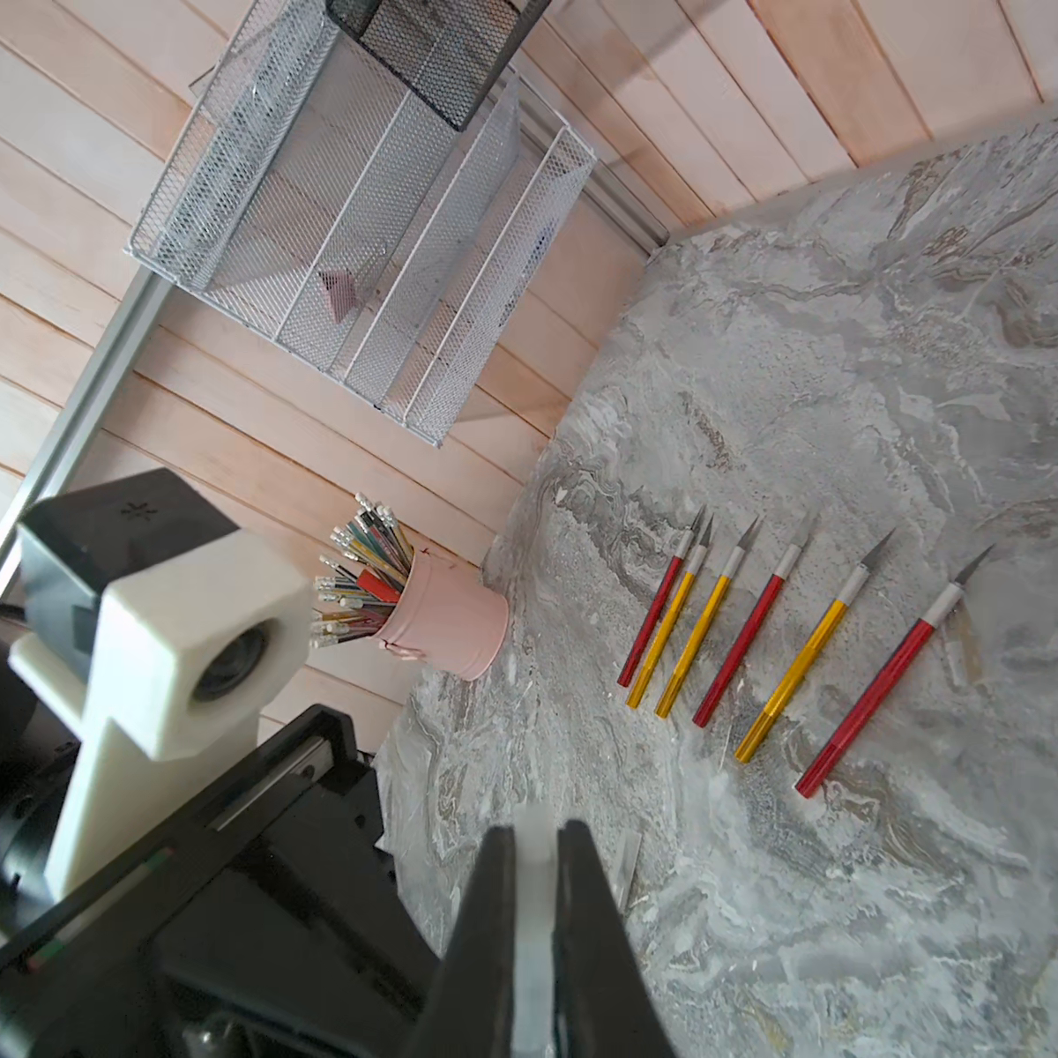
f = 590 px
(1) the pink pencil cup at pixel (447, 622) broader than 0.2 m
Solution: Nope.
